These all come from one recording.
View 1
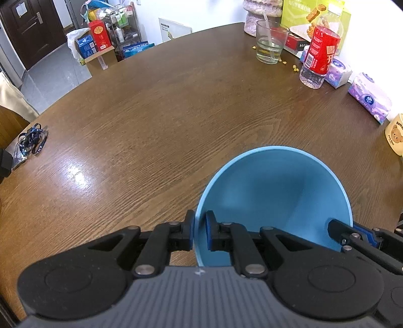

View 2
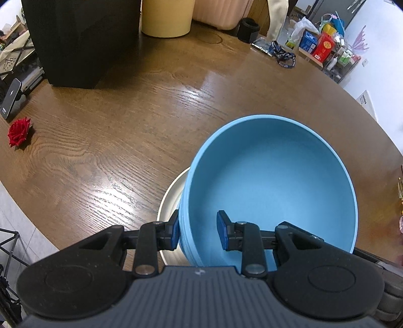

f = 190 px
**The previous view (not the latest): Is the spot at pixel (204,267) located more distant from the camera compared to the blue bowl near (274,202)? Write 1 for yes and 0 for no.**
0

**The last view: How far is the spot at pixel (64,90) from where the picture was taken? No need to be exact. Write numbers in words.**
two hundred eighty-eight millimetres

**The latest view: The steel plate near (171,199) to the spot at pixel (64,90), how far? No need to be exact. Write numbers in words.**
three hundred twenty-one millimetres

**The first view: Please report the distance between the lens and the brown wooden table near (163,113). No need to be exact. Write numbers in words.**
three hundred thirty-eight millimetres

